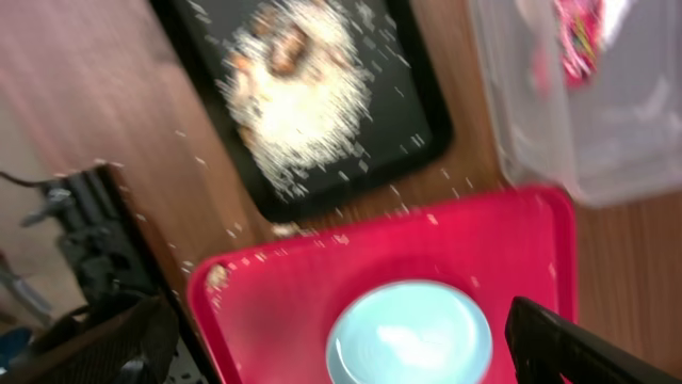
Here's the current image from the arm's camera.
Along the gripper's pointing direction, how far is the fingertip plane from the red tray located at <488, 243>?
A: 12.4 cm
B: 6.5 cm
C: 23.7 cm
C
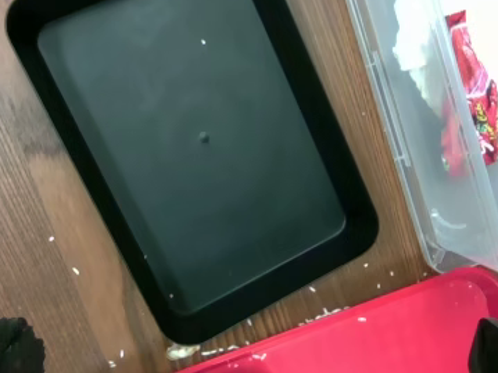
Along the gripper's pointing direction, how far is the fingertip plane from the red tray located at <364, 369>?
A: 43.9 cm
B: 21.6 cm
B
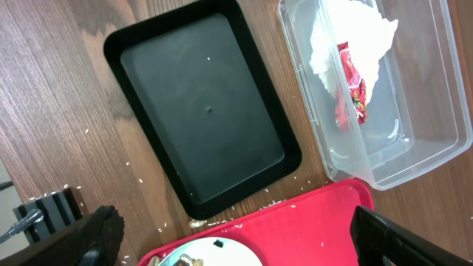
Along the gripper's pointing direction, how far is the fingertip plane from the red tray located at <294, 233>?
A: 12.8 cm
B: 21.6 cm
B
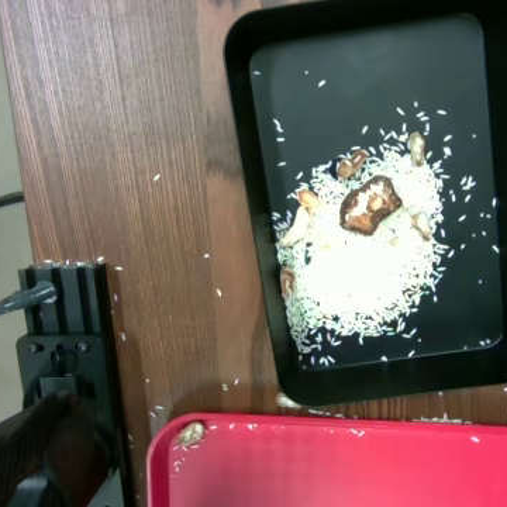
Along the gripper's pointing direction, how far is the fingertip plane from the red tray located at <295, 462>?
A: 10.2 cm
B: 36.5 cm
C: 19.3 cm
C
